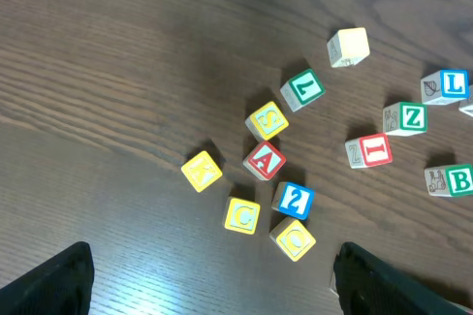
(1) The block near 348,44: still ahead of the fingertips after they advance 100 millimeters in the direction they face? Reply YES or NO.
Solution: YES
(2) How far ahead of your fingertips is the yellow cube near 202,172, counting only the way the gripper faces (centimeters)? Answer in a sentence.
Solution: The along-axis distance from the fingertips to the yellow cube near 202,172 works out to 19.4 centimeters.
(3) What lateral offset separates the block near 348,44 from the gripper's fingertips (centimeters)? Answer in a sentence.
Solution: Lining my fingers up with the block near 348,44 takes a sideways move of 14.3 centimeters right.
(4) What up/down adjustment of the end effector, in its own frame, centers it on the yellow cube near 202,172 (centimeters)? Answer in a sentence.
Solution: The gripper's vertical error to the yellow cube near 202,172, expressed in its own frame, is 8.2 centimeters down.
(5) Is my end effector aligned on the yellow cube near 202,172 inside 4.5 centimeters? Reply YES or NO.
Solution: NO
